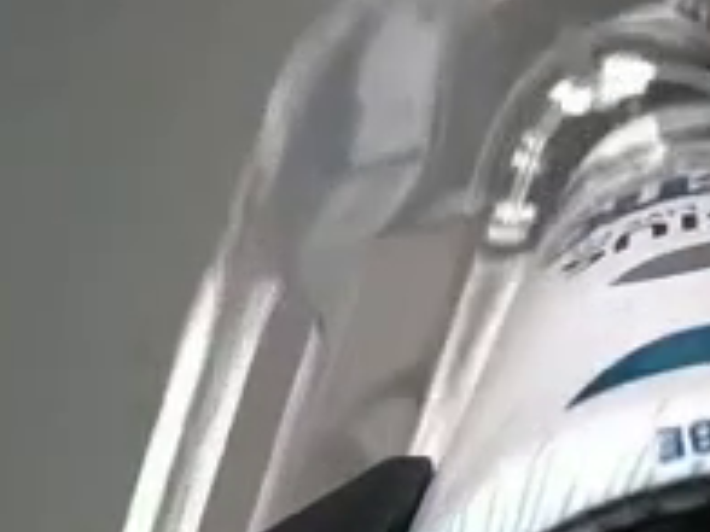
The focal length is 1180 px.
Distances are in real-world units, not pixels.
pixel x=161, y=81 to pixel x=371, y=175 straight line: 40 millimetres
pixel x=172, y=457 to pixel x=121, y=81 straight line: 70 millimetres
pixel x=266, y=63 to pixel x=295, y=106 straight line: 9 millimetres
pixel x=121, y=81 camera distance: 223 millimetres
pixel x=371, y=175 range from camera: 214 millimetres
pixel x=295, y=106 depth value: 215 millimetres
